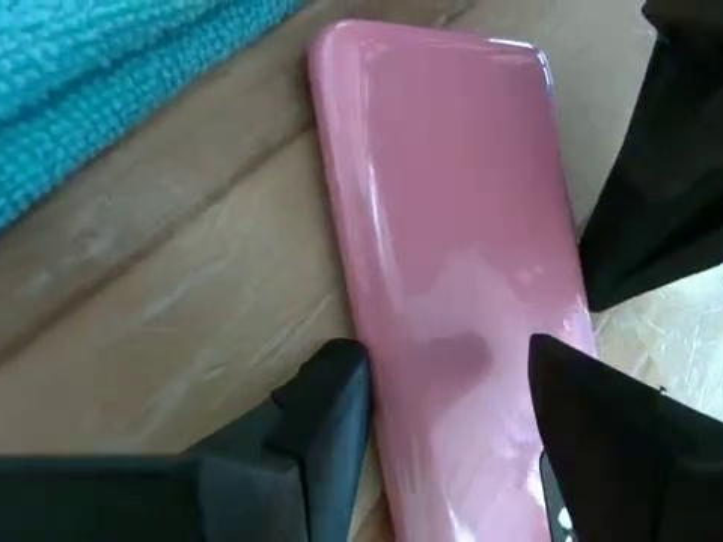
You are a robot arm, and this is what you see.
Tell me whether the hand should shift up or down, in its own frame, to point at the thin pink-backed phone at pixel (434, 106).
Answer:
up
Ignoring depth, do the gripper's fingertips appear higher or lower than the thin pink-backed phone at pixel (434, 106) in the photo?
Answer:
lower
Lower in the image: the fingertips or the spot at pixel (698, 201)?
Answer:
the fingertips
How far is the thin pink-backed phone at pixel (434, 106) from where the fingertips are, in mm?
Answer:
56
